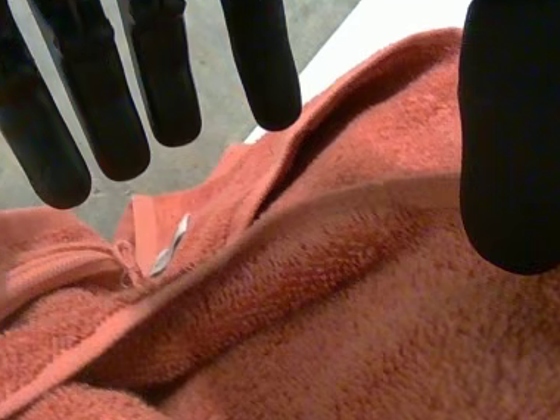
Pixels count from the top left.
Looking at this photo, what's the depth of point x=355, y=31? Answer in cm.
42.9 cm

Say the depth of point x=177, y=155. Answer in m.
0.476 m

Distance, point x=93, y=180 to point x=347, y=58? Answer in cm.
21.9 cm

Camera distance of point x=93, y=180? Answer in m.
0.460 m

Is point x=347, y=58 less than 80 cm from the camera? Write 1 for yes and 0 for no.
1

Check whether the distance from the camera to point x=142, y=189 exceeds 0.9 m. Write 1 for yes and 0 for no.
0

